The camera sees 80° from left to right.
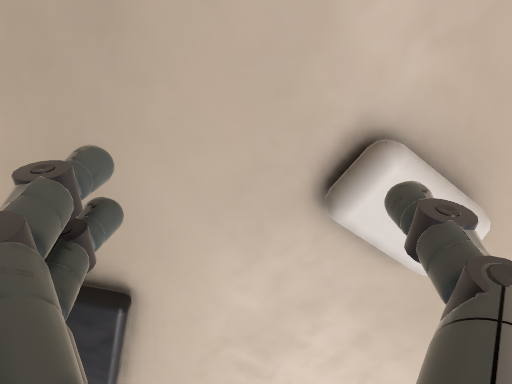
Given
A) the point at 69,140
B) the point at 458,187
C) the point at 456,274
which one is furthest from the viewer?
the point at 458,187

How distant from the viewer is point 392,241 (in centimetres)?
20.5

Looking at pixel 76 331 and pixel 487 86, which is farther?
pixel 76 331

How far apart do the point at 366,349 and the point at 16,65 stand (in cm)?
36.1

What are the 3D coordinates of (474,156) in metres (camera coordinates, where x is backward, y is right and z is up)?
(-0.210, 0.149, 0.024)

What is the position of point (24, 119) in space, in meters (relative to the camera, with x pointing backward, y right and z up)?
(-0.190, -0.143, 0.045)

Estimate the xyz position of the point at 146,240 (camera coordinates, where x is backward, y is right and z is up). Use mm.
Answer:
(-236, -84, -37)

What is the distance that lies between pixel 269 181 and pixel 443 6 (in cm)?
14.0

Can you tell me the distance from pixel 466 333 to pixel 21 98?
235 mm

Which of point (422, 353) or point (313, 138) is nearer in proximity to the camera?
point (313, 138)

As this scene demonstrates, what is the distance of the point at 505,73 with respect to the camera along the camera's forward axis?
0.185 meters

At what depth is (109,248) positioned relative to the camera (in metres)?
0.238

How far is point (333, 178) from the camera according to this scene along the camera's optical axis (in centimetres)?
21.5

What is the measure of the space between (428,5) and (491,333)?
174 millimetres

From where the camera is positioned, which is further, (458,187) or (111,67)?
(458,187)

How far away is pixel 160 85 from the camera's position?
18.3cm

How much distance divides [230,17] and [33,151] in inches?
5.95

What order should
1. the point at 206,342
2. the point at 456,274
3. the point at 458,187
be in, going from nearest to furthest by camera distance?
1. the point at 456,274
2. the point at 458,187
3. the point at 206,342

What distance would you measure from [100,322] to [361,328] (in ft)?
0.754

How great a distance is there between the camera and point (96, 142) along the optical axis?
0.650 ft

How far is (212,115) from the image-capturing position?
192 millimetres

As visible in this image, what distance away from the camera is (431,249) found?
0.310 ft

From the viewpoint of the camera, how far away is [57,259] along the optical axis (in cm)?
9.4
